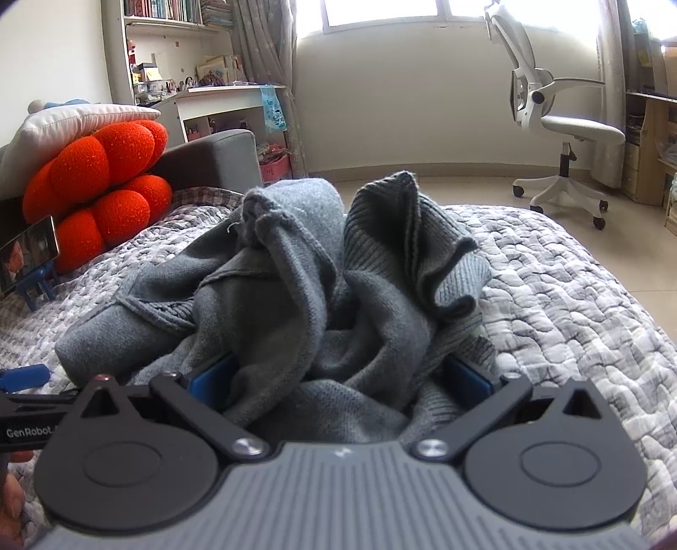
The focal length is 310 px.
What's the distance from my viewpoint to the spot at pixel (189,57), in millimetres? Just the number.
1418
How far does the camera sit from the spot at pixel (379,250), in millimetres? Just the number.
128
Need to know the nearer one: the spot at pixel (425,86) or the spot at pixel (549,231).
spot at pixel (549,231)
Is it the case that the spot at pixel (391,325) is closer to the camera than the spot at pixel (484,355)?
Yes
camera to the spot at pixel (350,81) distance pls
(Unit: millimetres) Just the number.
1712
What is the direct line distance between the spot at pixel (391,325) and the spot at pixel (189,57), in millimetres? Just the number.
2145
